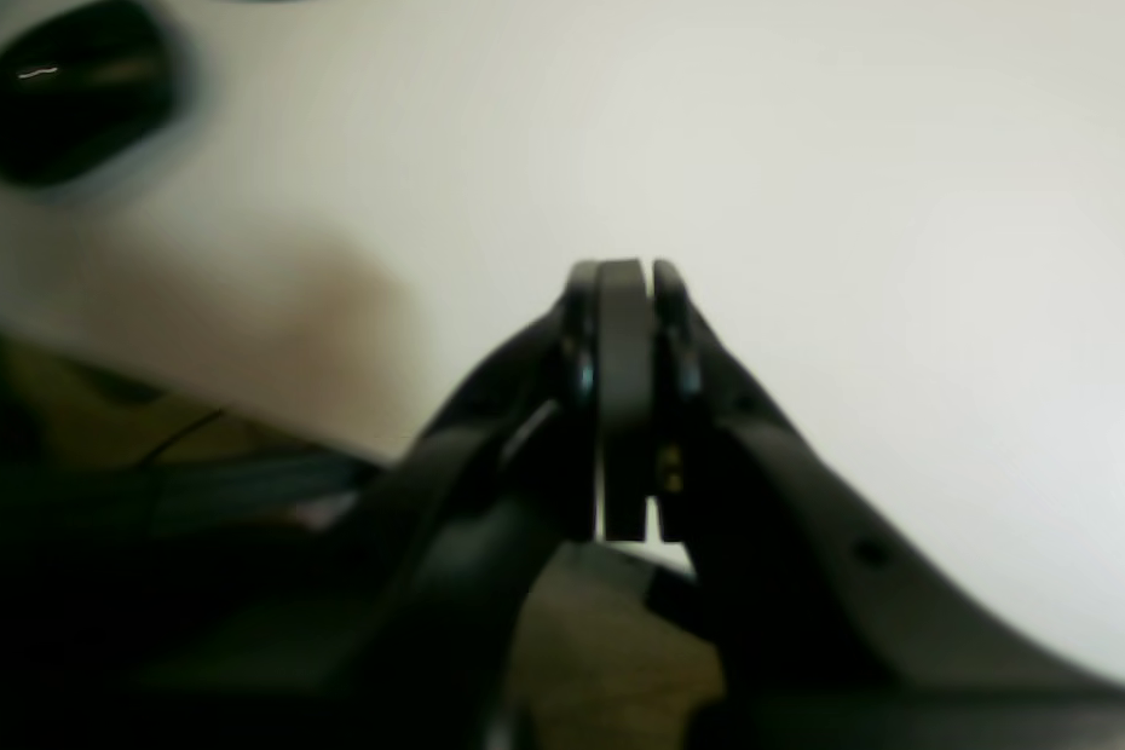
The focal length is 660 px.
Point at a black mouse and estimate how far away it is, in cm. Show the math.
Location: (73, 88)
Edge pixels: (33, 27), (111, 157)
Size in pixels = sqrt((111 - 33)^2 + (157 - 27)^2) = 152 px
Real size ≈ 6.5 cm
Distance from the camera = focal length * real size / size in pixels = 660 * 6.5 / 152 = 28.2 cm
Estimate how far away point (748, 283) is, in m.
0.239
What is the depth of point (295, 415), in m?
0.273
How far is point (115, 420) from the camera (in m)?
1.102
